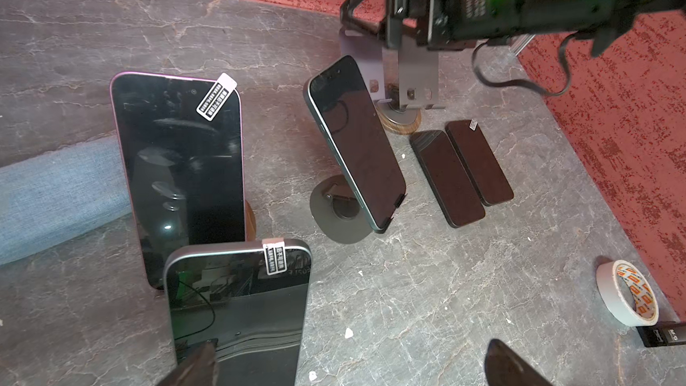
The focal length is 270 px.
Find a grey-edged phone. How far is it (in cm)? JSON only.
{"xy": [336, 94], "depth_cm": 22.7}
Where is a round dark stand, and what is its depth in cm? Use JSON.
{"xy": [336, 211], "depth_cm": 32.1}
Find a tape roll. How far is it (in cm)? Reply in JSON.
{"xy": [620, 278], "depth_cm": 45.8}
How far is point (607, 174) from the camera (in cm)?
59.1
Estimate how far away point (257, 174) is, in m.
0.309
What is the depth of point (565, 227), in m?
0.468
